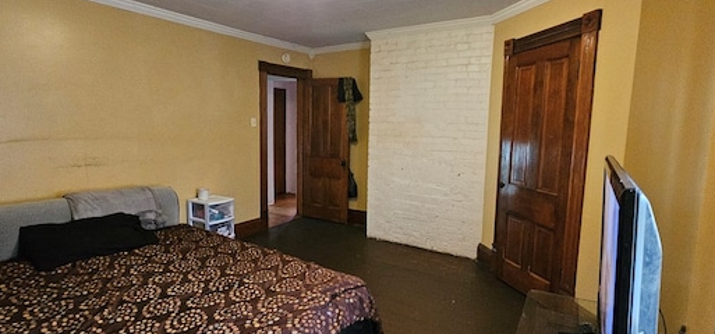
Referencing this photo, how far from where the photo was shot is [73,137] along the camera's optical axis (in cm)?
279

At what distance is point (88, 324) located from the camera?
1.55 m

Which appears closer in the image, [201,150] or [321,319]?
[321,319]

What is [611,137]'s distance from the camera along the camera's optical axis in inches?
86.4

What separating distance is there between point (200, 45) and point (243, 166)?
1.39 meters

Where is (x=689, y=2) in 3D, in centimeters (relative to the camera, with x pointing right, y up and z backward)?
(170, 85, -182)

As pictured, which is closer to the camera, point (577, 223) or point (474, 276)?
point (577, 223)

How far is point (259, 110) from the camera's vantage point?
434cm

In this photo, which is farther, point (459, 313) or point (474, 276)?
point (474, 276)

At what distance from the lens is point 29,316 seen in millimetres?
1603

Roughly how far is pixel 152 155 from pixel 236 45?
4.98 ft

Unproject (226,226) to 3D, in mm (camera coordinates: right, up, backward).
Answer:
(-1357, -611, -3704)

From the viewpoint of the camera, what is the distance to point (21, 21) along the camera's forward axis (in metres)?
2.48

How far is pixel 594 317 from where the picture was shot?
5.48ft

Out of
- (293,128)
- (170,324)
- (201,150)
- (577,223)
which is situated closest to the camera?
(170,324)

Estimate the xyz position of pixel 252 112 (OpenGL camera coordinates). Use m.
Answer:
(-1.25, 0.66, -4.25)

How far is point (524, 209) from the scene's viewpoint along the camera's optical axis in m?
2.91

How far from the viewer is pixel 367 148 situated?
4716 millimetres

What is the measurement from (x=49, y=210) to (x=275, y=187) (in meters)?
4.18

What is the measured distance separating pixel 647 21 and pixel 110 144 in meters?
3.89

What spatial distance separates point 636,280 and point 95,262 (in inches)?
106

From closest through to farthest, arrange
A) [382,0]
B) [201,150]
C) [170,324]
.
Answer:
[170,324], [382,0], [201,150]

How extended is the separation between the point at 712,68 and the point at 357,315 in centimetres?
214
